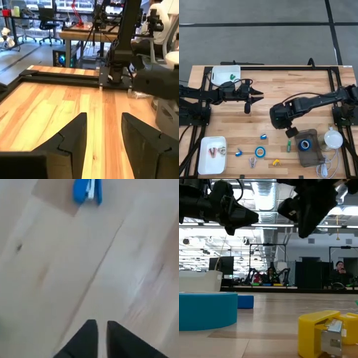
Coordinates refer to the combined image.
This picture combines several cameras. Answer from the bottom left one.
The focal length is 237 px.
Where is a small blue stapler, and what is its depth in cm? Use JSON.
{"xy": [87, 183], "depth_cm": 20.7}
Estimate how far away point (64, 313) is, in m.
0.229
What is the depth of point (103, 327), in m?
0.231
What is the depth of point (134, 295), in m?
0.230
